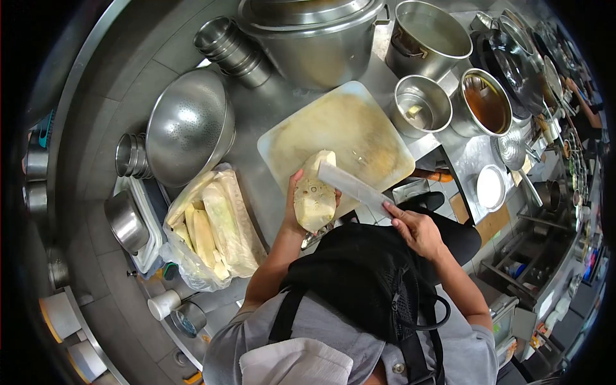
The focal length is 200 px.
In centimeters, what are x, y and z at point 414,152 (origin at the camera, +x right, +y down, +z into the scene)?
(31.6, -15.0, 55.3)

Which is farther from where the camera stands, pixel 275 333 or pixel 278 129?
pixel 278 129

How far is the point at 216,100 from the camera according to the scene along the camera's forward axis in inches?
22.22

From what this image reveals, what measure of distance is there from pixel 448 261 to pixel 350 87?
21.59 inches

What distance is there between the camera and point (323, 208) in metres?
0.412

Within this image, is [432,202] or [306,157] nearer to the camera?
[306,157]

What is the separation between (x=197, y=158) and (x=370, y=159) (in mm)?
594

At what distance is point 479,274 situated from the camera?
1213 millimetres

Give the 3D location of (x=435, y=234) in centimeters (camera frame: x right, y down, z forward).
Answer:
(26.1, 7.5, 36.5)

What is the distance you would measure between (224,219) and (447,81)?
3.096 feet

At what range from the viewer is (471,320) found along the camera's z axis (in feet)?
0.759

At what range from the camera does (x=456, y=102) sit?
0.463 metres

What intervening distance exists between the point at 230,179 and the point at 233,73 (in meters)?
0.354

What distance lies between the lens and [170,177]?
0.530m

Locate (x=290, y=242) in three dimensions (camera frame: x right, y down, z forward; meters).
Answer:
(-0.054, 0.097, 0.440)

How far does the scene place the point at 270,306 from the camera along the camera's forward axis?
241 millimetres

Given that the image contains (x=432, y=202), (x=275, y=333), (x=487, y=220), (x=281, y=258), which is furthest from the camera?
(x=487, y=220)

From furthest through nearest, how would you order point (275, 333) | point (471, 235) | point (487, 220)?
point (487, 220), point (471, 235), point (275, 333)

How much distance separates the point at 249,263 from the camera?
554 millimetres

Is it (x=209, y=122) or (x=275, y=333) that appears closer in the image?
(x=275, y=333)

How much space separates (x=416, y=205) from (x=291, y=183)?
769 mm

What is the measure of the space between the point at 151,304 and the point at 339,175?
94.7 centimetres

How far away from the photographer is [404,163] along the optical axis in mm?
534
